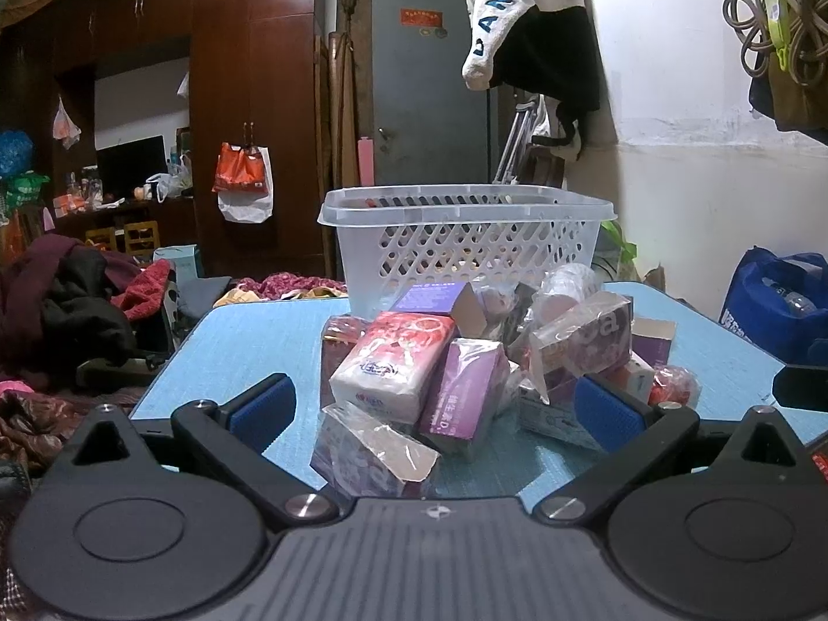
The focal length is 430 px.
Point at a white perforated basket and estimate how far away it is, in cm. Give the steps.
Position in the image: (468, 238)
Edges: (340, 254), (593, 257)
Size in pixels = sqrt((593 - 340)**2 + (257 - 254)**2) = 253 px
Physical size ~ 24.5 cm
Depth = focal length * physical size / size in pixels = 430 * 24.5 / 253 = 41.6 cm
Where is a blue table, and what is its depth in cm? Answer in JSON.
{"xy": [249, 349], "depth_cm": 38.4}
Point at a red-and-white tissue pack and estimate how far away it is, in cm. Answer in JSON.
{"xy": [393, 360], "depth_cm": 25.1}
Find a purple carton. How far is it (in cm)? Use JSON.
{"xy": [464, 395], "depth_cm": 23.7}
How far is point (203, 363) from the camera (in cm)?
35.4
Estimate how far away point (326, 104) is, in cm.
242.9
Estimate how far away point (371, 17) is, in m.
2.384
